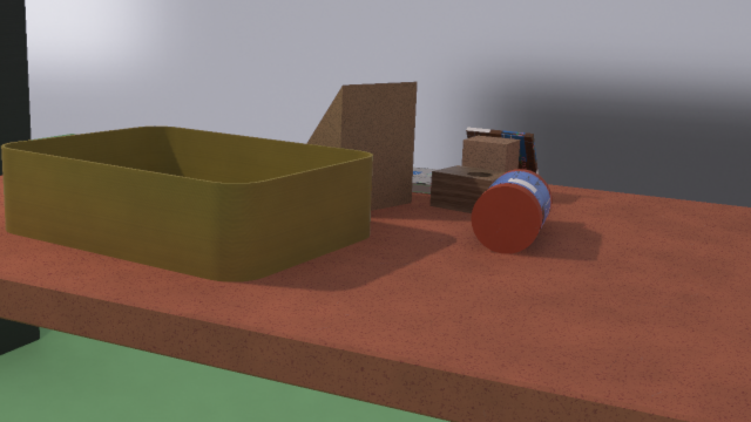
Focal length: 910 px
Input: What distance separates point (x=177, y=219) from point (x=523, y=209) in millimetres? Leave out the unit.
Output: 254
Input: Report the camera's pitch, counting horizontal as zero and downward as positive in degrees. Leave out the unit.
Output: 13
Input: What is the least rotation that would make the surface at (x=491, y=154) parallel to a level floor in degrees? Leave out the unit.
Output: 90
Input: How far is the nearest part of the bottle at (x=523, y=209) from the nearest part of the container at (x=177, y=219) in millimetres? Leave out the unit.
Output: 82
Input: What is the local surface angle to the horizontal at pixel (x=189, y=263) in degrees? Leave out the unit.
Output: 90
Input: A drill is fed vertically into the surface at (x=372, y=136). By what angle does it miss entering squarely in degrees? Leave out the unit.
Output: 90
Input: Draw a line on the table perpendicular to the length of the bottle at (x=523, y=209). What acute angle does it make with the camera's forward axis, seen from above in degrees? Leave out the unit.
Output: 73
